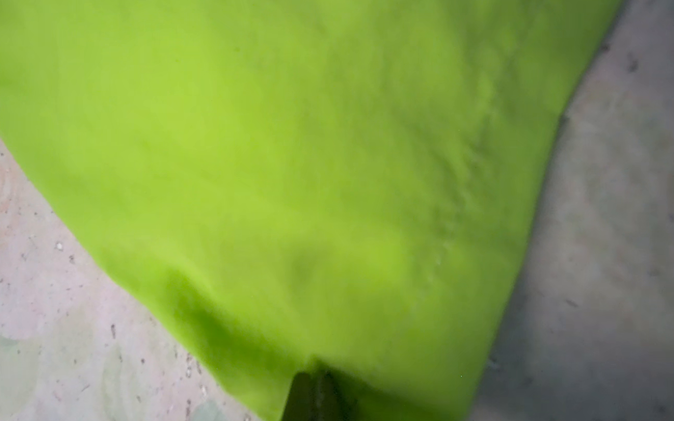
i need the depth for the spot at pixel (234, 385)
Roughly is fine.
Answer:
4in
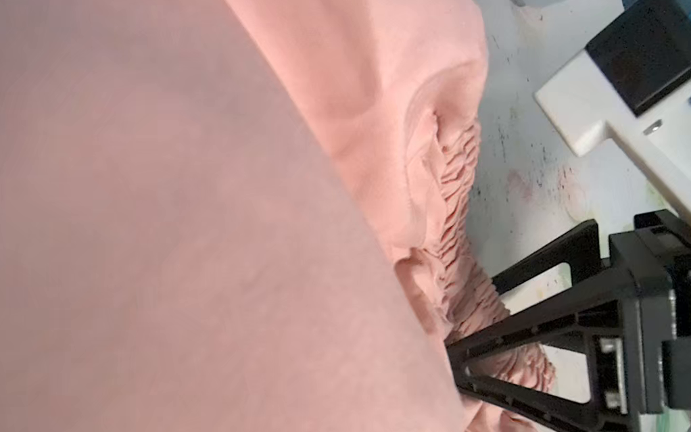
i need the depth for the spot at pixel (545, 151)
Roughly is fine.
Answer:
14in
